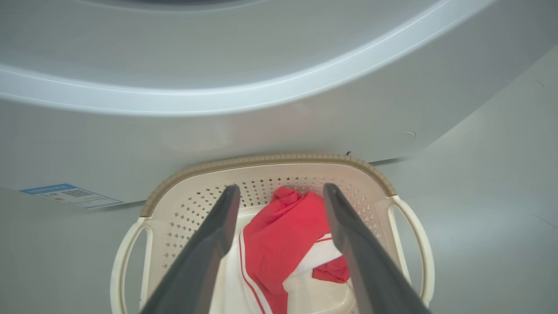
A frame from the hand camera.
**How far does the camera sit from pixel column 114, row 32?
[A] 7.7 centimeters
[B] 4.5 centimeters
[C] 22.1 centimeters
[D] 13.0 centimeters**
D

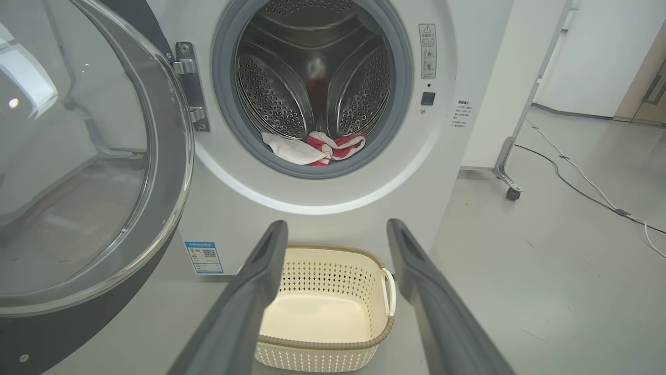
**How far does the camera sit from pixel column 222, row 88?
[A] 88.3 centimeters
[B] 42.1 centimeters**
B

